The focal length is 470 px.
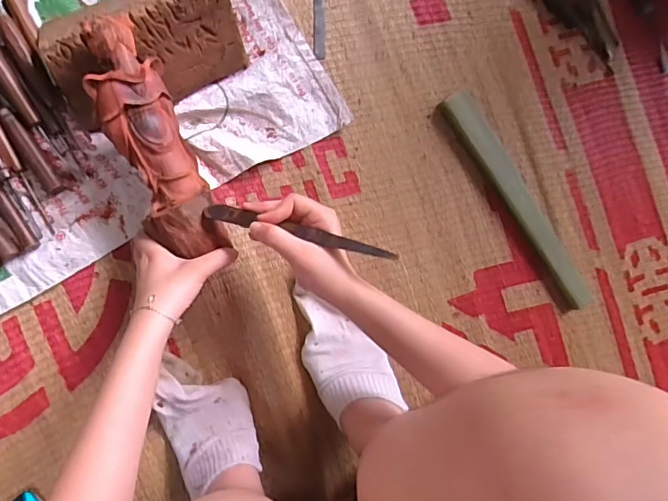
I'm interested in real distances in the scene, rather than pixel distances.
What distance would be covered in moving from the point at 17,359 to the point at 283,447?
0.323 m

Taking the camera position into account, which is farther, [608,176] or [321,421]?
[608,176]

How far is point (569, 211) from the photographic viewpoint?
25.99 inches

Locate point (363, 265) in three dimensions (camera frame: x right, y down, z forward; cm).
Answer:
(3.5, 1.8, 60.8)

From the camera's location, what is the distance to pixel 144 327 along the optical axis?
40.8 cm

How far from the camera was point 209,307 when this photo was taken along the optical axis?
0.564m

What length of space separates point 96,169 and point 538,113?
57.0cm

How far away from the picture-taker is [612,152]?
0.674 meters

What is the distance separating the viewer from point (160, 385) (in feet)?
1.707

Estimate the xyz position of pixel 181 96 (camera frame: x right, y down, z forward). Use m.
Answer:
(-0.183, -0.184, 0.545)

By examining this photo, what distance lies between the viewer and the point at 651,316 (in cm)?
70.1

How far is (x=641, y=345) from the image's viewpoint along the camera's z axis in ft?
2.283

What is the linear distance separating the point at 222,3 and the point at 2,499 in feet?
1.992

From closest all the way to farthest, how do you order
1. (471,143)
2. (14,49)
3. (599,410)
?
1. (599,410)
2. (14,49)
3. (471,143)

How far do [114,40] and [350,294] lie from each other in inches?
13.26

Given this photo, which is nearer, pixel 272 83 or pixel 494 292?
pixel 272 83

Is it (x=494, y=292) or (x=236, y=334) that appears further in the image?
(x=494, y=292)

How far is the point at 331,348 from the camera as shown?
0.581 m

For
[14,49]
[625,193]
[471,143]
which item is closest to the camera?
[14,49]

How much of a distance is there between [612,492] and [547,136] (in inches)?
23.77

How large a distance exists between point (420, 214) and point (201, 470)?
0.397 meters

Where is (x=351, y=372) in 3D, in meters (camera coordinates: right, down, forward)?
(0.018, 0.146, 0.576)

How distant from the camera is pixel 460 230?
0.633 metres
